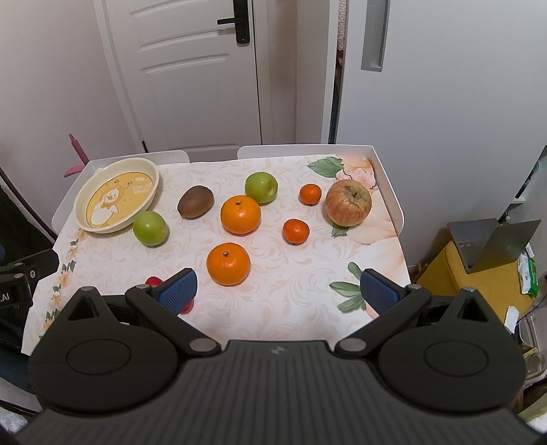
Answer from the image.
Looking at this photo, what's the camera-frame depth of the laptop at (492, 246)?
54.5 cm
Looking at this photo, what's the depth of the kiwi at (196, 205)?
39.7 cm
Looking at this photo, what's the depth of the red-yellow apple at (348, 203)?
35.0 cm
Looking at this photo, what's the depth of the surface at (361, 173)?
46.9 cm
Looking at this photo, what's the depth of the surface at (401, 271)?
33.0 cm
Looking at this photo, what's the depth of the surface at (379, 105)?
48.7 cm
